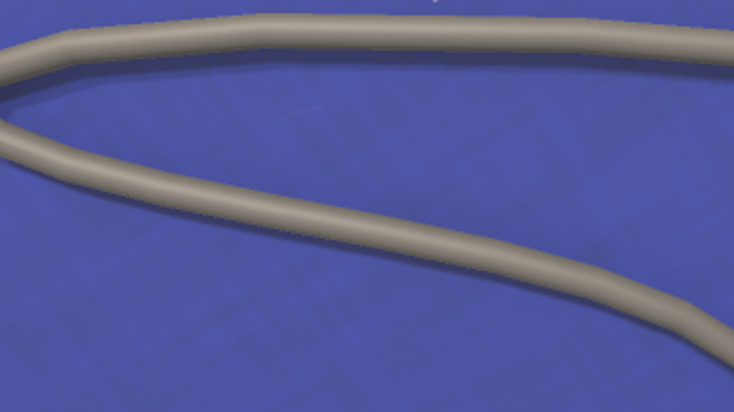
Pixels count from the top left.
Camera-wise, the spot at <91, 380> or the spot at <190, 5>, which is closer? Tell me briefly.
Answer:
the spot at <190, 5>
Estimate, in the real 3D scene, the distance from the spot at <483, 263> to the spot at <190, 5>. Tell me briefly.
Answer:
About 6.2cm, straight-line.
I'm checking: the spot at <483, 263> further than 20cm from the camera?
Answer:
Nope
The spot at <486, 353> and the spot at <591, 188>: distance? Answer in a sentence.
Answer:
I get 3.5cm.
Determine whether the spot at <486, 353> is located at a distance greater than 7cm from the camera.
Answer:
Yep
